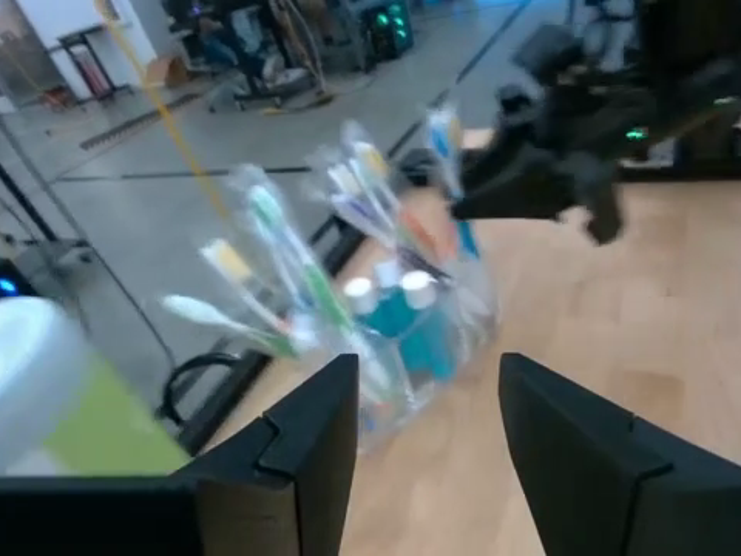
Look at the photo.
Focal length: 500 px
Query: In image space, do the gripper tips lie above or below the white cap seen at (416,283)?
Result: below
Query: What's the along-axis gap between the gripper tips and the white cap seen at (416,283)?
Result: 248mm
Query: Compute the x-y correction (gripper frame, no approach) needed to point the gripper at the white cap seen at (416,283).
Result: 15mm to the right; 70mm down
